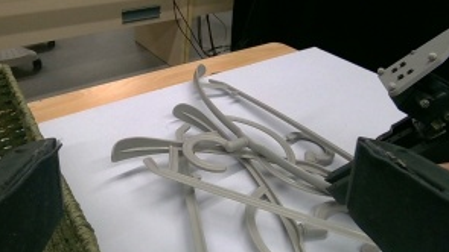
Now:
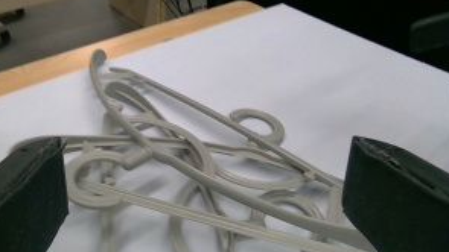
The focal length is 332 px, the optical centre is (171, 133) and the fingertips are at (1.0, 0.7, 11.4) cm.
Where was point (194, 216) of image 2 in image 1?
[269, 208]
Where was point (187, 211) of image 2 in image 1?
[264, 204]
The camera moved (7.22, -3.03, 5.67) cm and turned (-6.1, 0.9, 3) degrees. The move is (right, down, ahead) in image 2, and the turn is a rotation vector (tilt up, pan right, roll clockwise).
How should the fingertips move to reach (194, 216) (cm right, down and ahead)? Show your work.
In image 1: (269, 208)
Lens distortion: small
With the camera's turn undone = (269, 208) rotated by (6.1, -0.9, -3) degrees = (265, 166)
Shift in x = 265 - 194 = 71 px
Pixels from centre = 265 - 171 = 94 px
Depth = (focal length * move right - pixels from centre * move ahead) / shift = (332 * 7.22 - 94 * 5.67) / 71 = (2397.04 - 532.98) / 71 = 1864.06 / 71 = 26.3 cm
Right of the camera = (x - centre x) * depth / focal length = (194 - 171) * 26.3 / 332 = 1.8 cm
Down from the camera = (y - centre y) * depth / focal length = (216 - 133) * 26.3 / 332 = 6.6 cm
Offset = (right, down, depth) - fingertips = (1.8, 6.6, 26.3) - (1.0, 0.7, 11.4) = (0.8, 5.9, 14.9) cm
Between the fingers? no
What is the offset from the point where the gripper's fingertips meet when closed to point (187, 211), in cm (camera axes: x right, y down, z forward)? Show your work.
In image 1: (264, 204)
Lens distortion: small
With the camera's turn undone = (264, 204) rotated by (6.1, -0.9, -3) degrees = (260, 163)
Shift in x = 260 - 187 = 73 px
Pixels from centre = 260 - 171 = 89 px
Depth = (focal length * move right - pixels from centre * move ahead) / shift = (332 * 7.22 - 89 * 5.67) / 73 = (2397.04 - 504.63) / 73 = 1892.41 / 73 = 25.9 cm
Right of the camera = (x - centre x) * depth / focal length = (187 - 171) * 25.9 / 332 = 1.2 cm
Down from the camera = (y - centre y) * depth / focal length = (211 - 133) * 25.9 / 332 = 6.1 cm
Offset = (right, down, depth) - fingertips = (1.2, 6.1, 25.9) - (1.0, 0.7, 11.4) = (0.2, 5.4, 14.5) cm
Between the fingers? no
